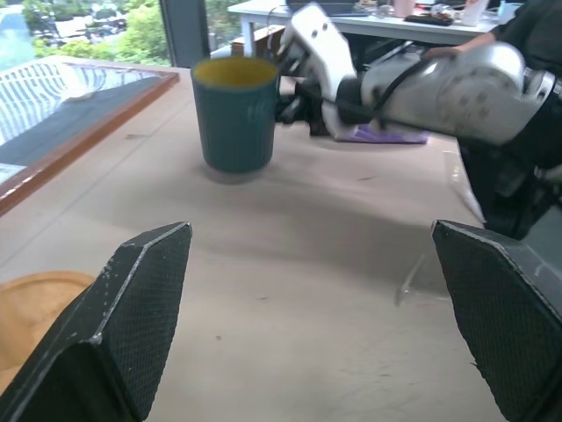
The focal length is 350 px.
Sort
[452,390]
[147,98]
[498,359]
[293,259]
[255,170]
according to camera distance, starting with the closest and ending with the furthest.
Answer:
[498,359] → [452,390] → [293,259] → [255,170] → [147,98]

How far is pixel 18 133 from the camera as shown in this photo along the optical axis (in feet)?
1.330

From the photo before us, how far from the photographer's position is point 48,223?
0.988 ft

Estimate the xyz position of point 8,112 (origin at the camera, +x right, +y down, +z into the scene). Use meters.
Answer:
(-0.361, -0.134, 0.451)

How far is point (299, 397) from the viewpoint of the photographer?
188mm

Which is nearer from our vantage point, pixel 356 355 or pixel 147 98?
pixel 356 355

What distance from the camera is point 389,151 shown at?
0.405 meters

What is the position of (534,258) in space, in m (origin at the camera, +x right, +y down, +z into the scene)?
(0.051, 0.009, 0.068)

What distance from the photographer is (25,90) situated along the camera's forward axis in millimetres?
511

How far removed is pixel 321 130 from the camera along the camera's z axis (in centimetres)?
34.7

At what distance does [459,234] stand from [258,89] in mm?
250

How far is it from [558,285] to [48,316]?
25.1 centimetres

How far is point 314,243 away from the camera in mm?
283

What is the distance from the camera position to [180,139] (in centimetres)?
42.7

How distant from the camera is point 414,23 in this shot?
989 mm

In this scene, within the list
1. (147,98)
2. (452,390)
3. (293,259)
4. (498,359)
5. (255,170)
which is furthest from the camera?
(147,98)

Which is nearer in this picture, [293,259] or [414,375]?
[414,375]

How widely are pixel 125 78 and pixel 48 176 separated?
0.269 meters

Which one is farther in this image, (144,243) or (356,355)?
(356,355)

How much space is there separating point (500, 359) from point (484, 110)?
21.1 centimetres

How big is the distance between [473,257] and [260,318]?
6.69 inches

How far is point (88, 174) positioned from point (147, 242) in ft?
1.122

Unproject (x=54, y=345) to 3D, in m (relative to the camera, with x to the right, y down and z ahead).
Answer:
(-0.036, 0.021, 0.055)
